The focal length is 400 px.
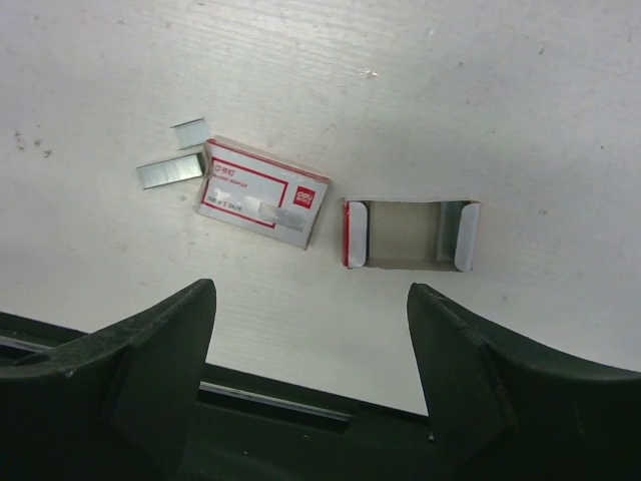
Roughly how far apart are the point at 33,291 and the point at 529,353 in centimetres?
28.5

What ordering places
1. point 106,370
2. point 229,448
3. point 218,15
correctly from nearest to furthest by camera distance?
point 106,370, point 218,15, point 229,448

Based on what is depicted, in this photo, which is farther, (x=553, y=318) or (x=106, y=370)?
(x=553, y=318)

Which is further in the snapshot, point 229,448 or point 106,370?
point 229,448

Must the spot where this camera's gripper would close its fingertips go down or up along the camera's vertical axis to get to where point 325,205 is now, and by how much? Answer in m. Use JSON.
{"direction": "up", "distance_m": 0.037}

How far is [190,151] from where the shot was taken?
0.215 meters

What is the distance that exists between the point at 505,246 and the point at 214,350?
0.614ft

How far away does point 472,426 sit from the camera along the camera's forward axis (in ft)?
0.287

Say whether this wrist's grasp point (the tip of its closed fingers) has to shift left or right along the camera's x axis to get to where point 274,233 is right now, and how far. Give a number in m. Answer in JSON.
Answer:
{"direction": "left", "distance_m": 0.022}

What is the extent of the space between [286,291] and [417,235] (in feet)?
0.271

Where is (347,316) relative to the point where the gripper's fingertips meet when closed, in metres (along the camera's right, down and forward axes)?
(0.020, 0.028, 0.089)

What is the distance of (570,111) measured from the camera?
0.193 metres

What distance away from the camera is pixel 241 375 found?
10.24 inches

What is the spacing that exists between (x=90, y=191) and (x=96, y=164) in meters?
0.017

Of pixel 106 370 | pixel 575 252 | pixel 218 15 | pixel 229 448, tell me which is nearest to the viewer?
pixel 106 370

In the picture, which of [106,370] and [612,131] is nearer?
[106,370]

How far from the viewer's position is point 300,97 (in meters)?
0.202

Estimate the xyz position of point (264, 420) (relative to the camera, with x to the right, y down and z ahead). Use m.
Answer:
(-0.037, 0.124, 0.269)

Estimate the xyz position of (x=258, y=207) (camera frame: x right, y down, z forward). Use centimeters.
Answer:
(-3.3, -1.7, 21.8)

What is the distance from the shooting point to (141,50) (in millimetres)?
201

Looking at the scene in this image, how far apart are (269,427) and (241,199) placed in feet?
0.527

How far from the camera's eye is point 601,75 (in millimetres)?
187

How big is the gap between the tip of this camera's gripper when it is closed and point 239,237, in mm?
93

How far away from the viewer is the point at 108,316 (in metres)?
0.253

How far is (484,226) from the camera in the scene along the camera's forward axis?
0.704ft

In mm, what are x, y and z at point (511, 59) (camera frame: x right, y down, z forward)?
(93, -87, 188)

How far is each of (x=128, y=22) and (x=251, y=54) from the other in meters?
0.065
